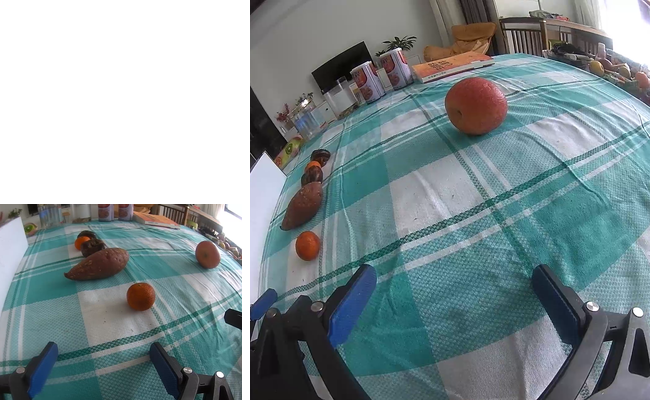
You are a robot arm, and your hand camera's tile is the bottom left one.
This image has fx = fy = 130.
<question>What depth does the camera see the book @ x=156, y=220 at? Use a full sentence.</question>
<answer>The book @ x=156, y=220 lies at roughly 46.0 centimetres from the camera.</answer>
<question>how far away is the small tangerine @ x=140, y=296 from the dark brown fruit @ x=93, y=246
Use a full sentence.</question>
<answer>From the dark brown fruit @ x=93, y=246 to the small tangerine @ x=140, y=296 it is 13.6 centimetres.</answer>
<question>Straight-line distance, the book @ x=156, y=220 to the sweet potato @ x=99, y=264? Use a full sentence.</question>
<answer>The direct distance between the book @ x=156, y=220 and the sweet potato @ x=99, y=264 works out to 46.7 centimetres.</answer>
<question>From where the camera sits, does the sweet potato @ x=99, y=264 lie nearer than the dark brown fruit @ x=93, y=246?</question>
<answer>yes</answer>
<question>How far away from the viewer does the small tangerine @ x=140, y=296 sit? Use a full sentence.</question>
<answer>The depth at the small tangerine @ x=140, y=296 is 13.3 centimetres.</answer>
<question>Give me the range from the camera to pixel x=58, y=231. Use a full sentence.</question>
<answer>The distance between the camera and pixel x=58, y=231 comes out to 35.3 centimetres.</answer>
